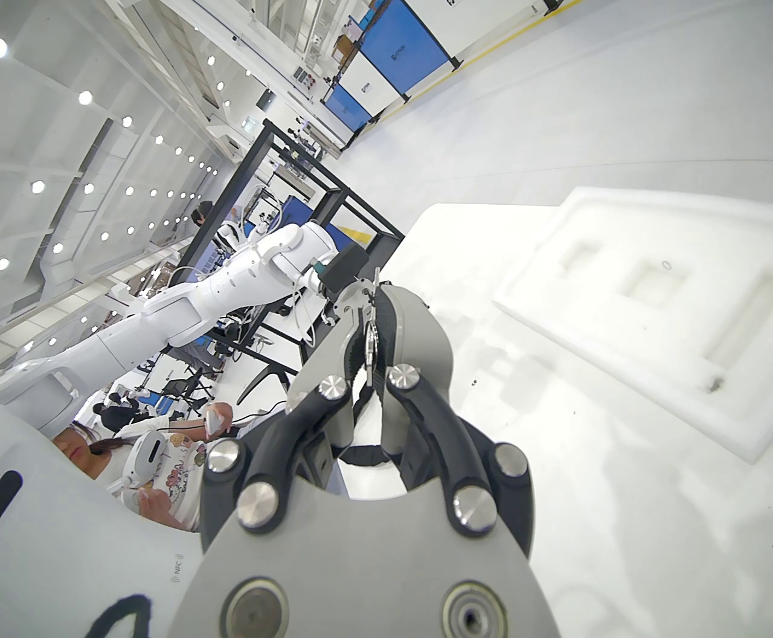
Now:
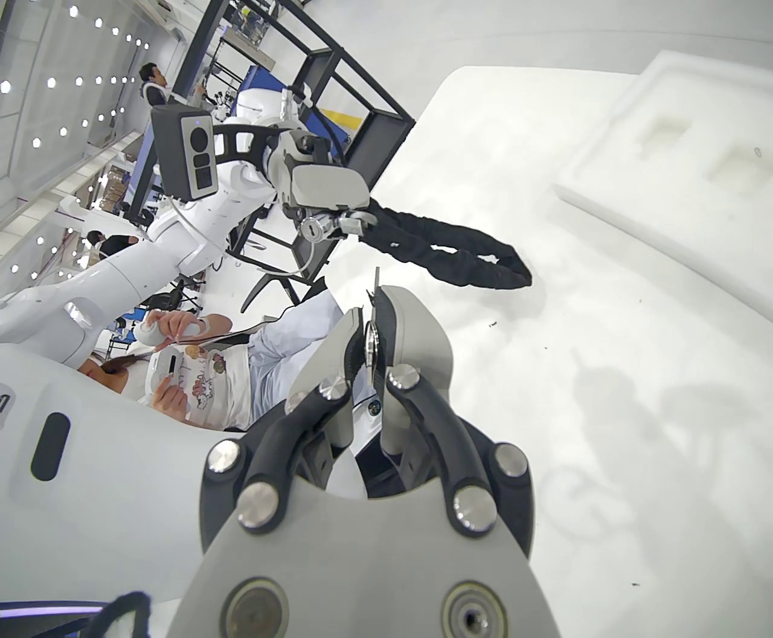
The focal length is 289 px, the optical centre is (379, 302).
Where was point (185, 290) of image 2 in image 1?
[201, 378]
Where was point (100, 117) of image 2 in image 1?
[165, 222]
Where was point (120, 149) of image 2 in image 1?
[177, 249]
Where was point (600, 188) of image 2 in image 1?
[528, 303]
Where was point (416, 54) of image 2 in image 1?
[425, 188]
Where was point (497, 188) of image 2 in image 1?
[455, 300]
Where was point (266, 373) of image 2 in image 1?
hidden
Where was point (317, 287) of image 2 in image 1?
hidden
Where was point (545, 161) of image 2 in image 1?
[493, 278]
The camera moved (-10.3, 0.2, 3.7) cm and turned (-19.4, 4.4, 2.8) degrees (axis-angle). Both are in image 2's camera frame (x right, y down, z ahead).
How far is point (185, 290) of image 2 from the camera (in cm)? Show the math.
Match in image 1: (201, 378)
Lens distortion: small
With the camera's turn undone = (201, 378) rotated by (19.4, -4.4, -2.8) degrees = (178, 289)
Parallax in x = 178 - 185 = -7 px, too small to triangulate
Depth by eye ~ 429.9 cm
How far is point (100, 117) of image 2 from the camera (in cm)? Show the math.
Match in image 1: (165, 222)
Lens distortion: too large to triangulate
Depth by eye ~ 448.5 cm
